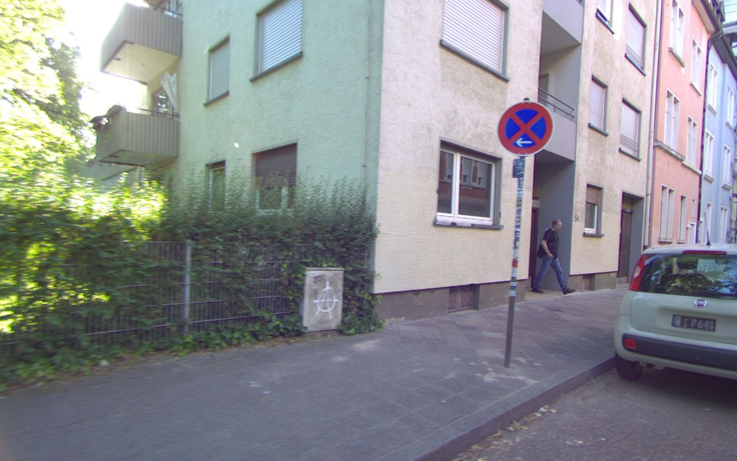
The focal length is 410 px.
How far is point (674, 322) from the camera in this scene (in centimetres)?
415

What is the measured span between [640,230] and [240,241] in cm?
1504

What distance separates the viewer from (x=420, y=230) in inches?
255

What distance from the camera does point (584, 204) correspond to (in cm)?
1222

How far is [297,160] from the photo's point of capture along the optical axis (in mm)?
7222

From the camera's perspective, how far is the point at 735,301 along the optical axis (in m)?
3.90

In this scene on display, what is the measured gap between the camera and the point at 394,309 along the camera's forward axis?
20.4ft

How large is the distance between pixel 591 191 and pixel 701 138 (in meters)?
15.7

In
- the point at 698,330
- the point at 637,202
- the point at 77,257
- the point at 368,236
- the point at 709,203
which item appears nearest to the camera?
the point at 77,257

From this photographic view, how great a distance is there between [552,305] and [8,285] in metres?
8.61

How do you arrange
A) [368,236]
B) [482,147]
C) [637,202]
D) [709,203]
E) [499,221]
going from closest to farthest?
[368,236] → [482,147] → [499,221] → [637,202] → [709,203]

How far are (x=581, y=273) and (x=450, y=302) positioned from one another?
248 inches

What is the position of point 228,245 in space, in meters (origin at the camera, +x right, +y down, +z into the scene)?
(-1.57, 0.16, 4.62)

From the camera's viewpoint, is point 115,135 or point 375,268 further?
point 115,135

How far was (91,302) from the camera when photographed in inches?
145

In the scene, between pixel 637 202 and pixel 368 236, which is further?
pixel 637 202

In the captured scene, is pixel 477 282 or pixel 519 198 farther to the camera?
pixel 519 198

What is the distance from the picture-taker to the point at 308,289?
16.7ft

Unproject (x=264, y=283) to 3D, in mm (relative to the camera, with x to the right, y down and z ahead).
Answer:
(-1258, 611, 4973)

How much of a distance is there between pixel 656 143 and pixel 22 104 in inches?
713

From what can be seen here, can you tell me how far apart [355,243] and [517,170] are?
4.52m

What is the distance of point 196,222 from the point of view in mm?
4357

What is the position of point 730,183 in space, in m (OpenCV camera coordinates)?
(24.84, -3.10, 28.95)
